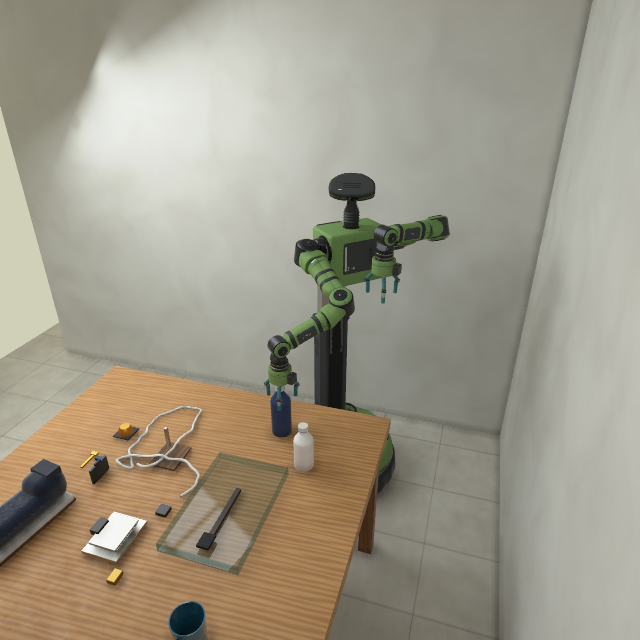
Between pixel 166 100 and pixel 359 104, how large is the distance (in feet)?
3.410

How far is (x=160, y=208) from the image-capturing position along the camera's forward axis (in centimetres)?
300.6

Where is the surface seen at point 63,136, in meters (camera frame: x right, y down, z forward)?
(-1.491, -1.067, 2.983)

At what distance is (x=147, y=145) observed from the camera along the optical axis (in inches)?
112.01

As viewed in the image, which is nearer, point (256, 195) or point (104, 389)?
point (104, 389)

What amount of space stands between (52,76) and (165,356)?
179.2cm

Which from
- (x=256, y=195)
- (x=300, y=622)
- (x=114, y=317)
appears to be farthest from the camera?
(x=114, y=317)

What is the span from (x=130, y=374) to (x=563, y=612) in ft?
6.087

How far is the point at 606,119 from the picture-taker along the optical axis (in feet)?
4.717

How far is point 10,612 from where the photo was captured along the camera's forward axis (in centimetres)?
133.4

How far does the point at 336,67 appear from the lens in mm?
2370

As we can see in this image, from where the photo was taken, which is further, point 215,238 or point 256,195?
point 215,238

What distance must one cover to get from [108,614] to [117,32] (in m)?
2.609

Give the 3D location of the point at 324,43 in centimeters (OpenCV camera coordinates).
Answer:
(2.1, -126.1, 233.9)

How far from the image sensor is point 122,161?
2939mm

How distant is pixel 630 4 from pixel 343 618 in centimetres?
225.8

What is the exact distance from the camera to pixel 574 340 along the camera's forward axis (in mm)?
1429

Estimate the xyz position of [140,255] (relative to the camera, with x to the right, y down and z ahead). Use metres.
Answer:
(-1.122, -0.403, 3.206)

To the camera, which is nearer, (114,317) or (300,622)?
(300,622)

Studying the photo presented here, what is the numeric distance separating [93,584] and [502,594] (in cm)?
153.4

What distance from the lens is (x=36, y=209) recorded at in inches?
129.58

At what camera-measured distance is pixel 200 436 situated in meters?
1.934

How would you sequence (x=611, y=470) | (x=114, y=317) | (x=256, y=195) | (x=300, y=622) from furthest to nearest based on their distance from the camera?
(x=114, y=317) → (x=256, y=195) → (x=300, y=622) → (x=611, y=470)
